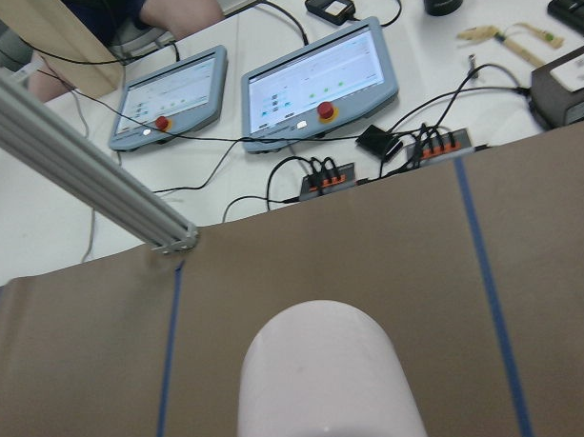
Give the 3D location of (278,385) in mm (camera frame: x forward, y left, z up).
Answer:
(147, 4, -56)

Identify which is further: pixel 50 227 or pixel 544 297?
pixel 50 227

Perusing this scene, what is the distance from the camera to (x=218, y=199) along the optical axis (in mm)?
826

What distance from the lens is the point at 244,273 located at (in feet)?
1.932

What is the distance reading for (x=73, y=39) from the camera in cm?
107.8

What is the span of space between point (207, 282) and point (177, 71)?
2.084 feet

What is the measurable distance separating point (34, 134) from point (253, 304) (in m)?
0.307

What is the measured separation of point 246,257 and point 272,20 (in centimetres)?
66.8

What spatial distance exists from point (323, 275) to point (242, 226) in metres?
0.154

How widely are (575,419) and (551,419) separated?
0.062ft

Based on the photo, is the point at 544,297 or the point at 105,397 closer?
the point at 544,297

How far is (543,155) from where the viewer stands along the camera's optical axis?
49.4cm

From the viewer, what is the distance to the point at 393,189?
55.5cm

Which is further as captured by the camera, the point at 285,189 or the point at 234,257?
the point at 285,189

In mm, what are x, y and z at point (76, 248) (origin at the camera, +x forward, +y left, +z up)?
(932, 454, -62)

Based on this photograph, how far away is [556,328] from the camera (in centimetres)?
40.9

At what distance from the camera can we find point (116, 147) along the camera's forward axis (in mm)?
1007

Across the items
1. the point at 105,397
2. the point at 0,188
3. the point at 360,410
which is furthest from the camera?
the point at 0,188

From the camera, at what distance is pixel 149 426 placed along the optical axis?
53.8 centimetres

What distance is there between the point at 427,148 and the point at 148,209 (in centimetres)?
40.1

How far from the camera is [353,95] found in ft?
2.511

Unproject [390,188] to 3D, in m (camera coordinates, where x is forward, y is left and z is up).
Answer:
(0.557, -0.124, 0.037)

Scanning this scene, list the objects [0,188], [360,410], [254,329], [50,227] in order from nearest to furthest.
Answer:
1. [360,410]
2. [254,329]
3. [50,227]
4. [0,188]
